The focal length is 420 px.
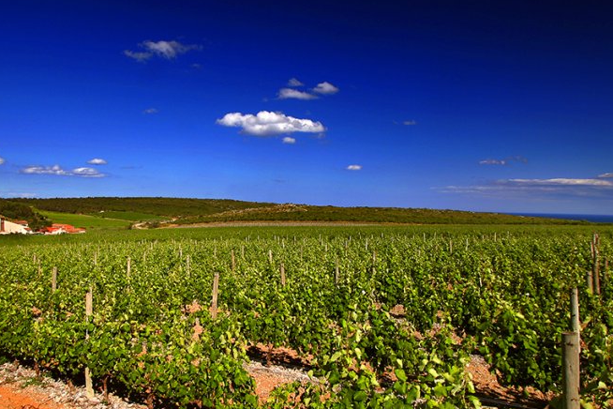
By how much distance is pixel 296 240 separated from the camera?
103 feet

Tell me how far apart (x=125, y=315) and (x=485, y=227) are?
55.1m

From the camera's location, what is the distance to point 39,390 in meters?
6.93

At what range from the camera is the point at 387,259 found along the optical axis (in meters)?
16.8

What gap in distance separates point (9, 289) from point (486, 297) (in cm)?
1083

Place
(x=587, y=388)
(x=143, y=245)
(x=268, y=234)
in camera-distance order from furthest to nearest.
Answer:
(x=268, y=234)
(x=143, y=245)
(x=587, y=388)

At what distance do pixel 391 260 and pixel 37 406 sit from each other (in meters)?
12.0

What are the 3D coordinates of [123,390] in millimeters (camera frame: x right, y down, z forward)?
(-3271, 3330, 7050)

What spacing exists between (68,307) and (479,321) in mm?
8770

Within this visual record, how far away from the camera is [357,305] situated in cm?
798

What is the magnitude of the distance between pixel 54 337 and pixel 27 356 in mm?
2293

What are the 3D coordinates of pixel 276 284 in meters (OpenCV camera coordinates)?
(-0.80, 2.13, 10.78)

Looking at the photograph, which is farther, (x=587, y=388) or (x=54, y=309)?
(x=54, y=309)

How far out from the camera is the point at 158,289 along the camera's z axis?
1129cm

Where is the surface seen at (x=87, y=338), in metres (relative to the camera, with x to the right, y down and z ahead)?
(-3.70, 2.27, 6.66)

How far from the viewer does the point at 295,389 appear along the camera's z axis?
16.5ft

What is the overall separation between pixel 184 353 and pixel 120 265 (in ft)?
43.9

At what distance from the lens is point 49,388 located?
23.0ft

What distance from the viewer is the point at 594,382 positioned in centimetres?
380

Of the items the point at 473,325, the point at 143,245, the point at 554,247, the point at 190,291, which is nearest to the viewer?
the point at 473,325

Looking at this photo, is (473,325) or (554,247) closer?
(473,325)

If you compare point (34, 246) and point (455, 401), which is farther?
point (34, 246)

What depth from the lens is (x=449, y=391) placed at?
3.93 metres
